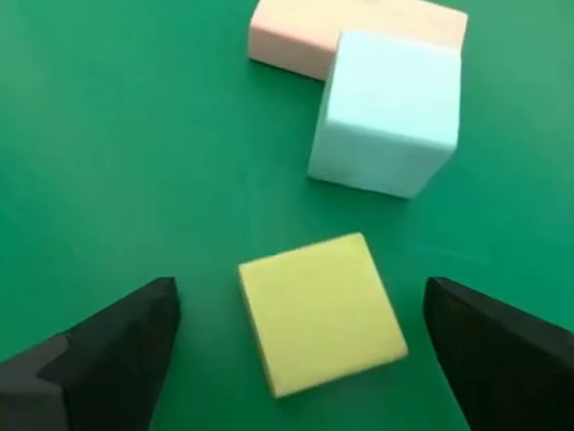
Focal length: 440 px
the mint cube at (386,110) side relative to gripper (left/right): Right
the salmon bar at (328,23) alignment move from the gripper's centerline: Right 0.4 inches and up 2.5 inches
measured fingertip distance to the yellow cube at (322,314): 0.9 inches
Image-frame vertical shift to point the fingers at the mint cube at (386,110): Up
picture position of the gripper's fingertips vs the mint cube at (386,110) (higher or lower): Lower
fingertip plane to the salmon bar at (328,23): 1.3 inches
